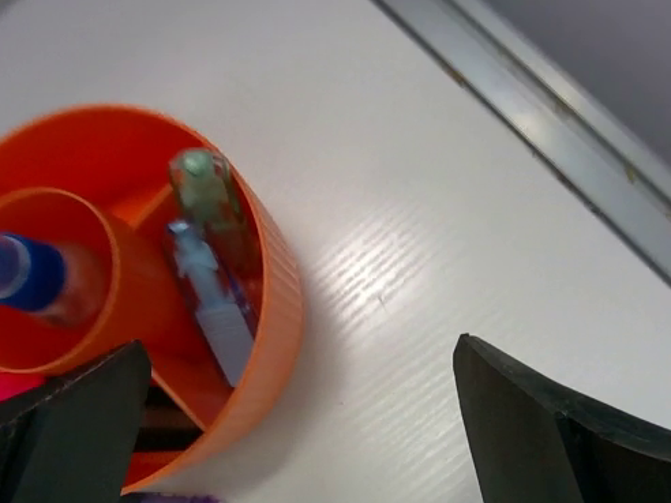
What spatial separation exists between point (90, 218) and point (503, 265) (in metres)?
0.188

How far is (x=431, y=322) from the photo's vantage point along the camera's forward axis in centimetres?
26.5

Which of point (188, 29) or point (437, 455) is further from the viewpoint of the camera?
point (188, 29)

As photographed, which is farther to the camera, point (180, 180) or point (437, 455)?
point (437, 455)

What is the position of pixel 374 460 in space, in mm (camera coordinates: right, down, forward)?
(18, 99, 251)

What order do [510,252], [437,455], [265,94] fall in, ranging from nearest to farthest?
[437,455] < [510,252] < [265,94]

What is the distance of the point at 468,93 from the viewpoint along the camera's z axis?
29.5 centimetres

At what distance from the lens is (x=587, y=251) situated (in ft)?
0.866

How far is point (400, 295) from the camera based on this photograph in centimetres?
27.0

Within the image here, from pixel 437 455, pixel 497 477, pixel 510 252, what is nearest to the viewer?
pixel 497 477

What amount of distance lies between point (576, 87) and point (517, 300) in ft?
0.413

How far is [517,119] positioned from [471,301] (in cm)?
10.1

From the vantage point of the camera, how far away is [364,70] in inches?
12.03

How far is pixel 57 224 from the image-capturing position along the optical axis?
18.5 cm

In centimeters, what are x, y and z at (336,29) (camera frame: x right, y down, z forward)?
(0.0, -12.7, 31.5)

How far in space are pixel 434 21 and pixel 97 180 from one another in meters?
0.211

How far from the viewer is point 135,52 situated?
0.329 metres

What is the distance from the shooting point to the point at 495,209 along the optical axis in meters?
0.275

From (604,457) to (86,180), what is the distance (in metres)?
0.234

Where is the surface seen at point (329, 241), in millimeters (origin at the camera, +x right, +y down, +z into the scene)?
(-3, -5, 282)

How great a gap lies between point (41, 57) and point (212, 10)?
0.113m

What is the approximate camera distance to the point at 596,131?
11.23 inches

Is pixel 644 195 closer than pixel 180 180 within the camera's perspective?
No
